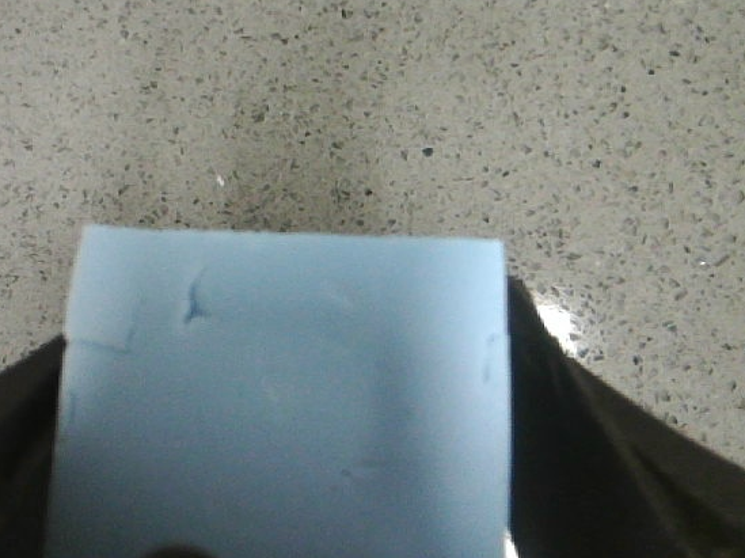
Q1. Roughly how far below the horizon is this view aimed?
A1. 82 degrees

